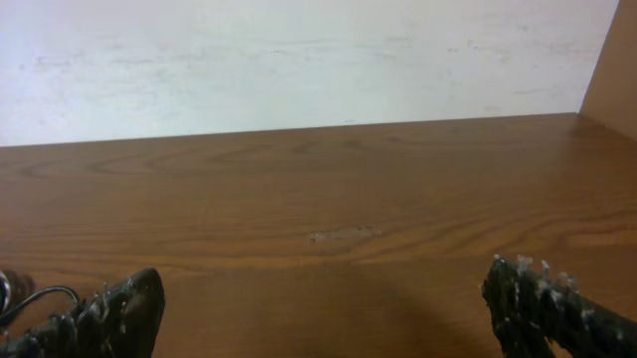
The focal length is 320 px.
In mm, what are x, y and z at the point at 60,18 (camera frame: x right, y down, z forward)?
(-400, -249, 501)

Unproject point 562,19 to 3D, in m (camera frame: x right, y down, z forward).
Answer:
(0.426, -0.273, 0.551)

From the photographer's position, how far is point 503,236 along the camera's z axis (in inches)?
13.78

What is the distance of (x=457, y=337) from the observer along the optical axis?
25.5 centimetres

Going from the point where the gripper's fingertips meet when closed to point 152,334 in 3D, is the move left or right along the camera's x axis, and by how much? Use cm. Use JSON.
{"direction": "left", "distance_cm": 4.5}

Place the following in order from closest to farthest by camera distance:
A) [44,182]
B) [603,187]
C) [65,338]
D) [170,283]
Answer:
[65,338] < [170,283] < [603,187] < [44,182]

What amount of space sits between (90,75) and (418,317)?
62.0cm

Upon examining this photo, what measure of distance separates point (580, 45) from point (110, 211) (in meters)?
0.808

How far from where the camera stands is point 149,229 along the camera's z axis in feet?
1.252

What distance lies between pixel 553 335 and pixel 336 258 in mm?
270

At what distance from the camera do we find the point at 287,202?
0.418 metres

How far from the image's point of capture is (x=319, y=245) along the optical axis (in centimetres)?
34.9

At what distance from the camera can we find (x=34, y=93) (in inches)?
21.94

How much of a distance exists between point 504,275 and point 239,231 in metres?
0.321

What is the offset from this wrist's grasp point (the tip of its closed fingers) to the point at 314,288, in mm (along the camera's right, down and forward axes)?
(-1, 69, 205)

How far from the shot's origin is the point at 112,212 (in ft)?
1.349

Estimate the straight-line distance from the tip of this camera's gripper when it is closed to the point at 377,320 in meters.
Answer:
0.202

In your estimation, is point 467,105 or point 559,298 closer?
point 559,298

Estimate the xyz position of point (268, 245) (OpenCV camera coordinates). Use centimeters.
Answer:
(-5.1, 7.3, 35.2)

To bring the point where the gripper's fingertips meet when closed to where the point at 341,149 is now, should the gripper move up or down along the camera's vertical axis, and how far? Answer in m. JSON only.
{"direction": "up", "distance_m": 0.082}

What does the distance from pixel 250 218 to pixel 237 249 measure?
52 mm

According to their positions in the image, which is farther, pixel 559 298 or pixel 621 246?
pixel 621 246

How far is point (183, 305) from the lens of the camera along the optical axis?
0.947ft

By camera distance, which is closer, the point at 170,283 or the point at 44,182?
the point at 170,283

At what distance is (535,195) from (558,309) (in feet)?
1.372

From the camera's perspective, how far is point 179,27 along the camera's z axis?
0.516m

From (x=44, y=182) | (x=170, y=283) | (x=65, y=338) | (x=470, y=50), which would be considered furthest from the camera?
(x=470, y=50)
